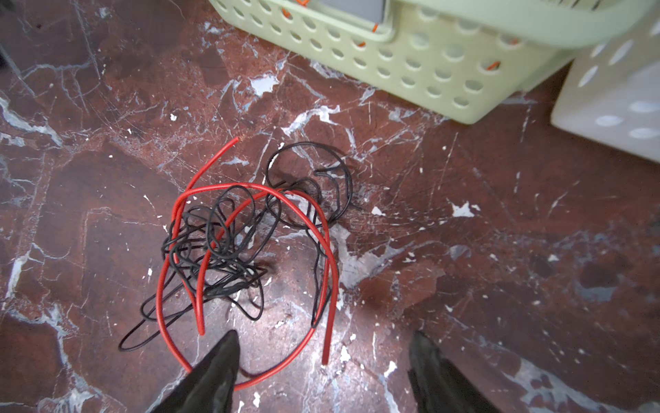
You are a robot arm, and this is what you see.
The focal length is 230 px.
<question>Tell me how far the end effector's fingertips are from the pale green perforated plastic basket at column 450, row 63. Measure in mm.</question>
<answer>roughly 123 mm</answer>
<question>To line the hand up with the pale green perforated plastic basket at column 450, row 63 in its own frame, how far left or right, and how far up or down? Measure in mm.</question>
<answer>right 58 mm and up 94 mm</answer>
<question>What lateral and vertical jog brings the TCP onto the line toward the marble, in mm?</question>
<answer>right 108 mm and up 5 mm</answer>
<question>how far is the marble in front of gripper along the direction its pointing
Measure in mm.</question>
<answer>roughly 46 mm</answer>
